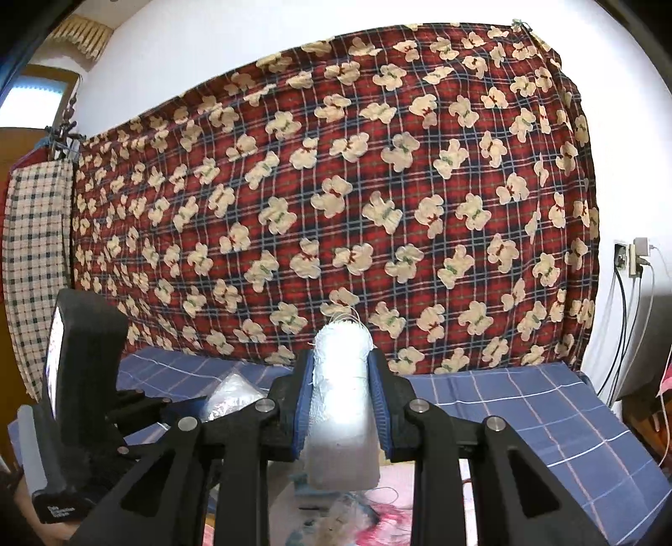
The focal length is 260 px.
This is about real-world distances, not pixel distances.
- Based on this photo, what's the distance between point column 482, row 336 and point column 401, row 127? Roughly is fine.
- 44 centimeters.
- When you look at this picture and think about how far things are from the camera, which would you say is nearer, point column 482, row 336 or point column 395, row 426?
- Point column 395, row 426.
- Point column 437, row 322: less than 100 centimeters from camera? Answer yes or no.
- Yes.
- From this vantage point, how far off is point column 247, row 115? Roughly is fine.
- 45 centimeters.
- When you look at this picture and think about how far things are from the camera, which would you say is nearer, point column 506, row 192 or point column 221, row 396?
- Point column 221, row 396.
